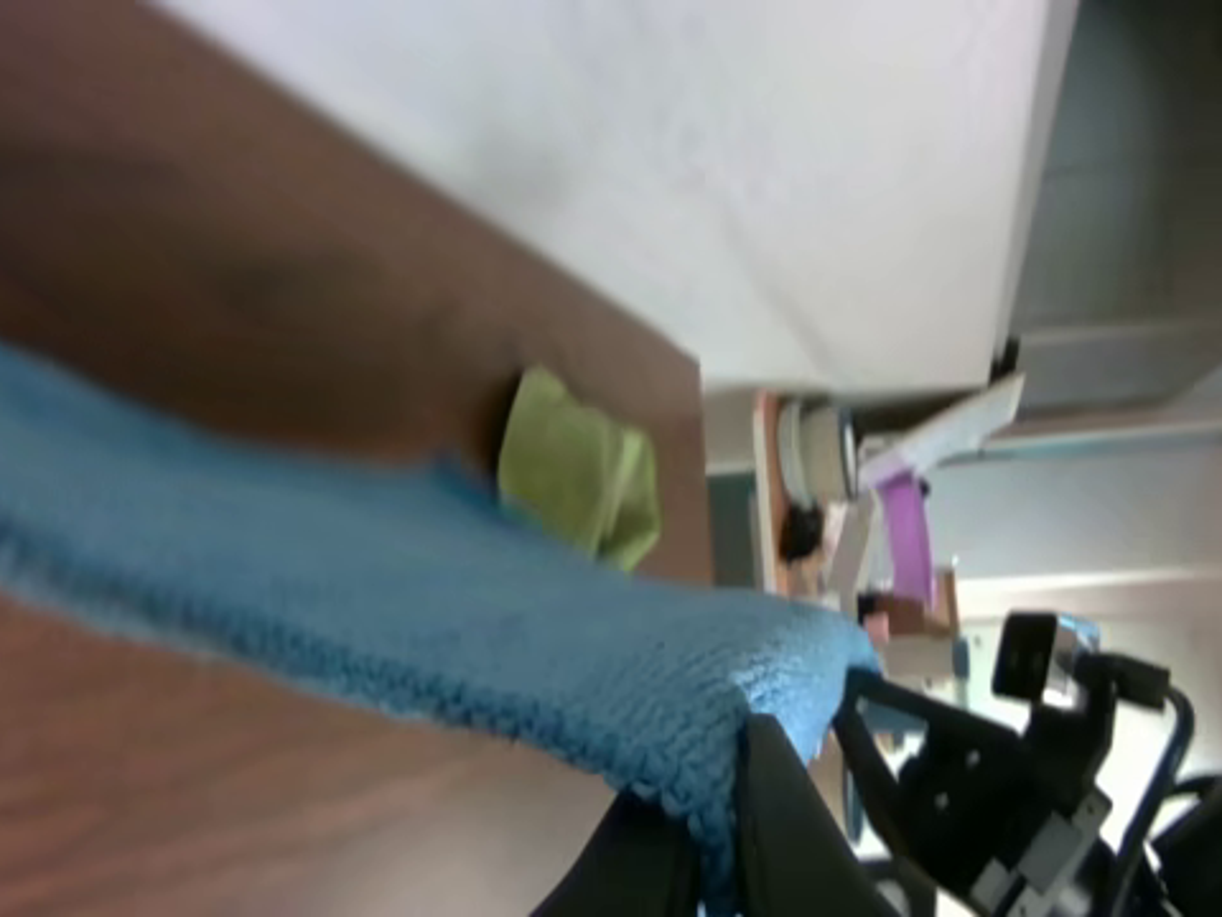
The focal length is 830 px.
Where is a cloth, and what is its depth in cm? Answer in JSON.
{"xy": [579, 459], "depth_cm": 56.3}
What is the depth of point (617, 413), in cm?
76.6
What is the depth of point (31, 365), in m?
0.27
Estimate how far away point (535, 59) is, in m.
0.43
